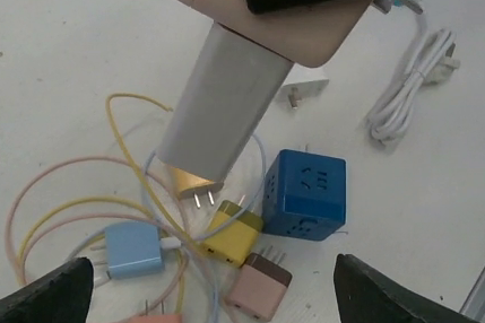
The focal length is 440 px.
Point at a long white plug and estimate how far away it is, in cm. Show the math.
Location: (218, 102)
Opposite edges: (185, 91), (256, 126)
Apparent size = sqrt((256 - 185)**2 + (126 - 91)**2) = 79 px
True size ~ 2.6 cm
Depth = focal length * true size / apparent size = 440 * 2.6 / 79 = 14.5 cm
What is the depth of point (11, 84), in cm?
41.3
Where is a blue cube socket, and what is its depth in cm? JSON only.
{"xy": [305, 194], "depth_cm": 36.1}
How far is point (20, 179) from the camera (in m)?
0.381
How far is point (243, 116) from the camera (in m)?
0.146
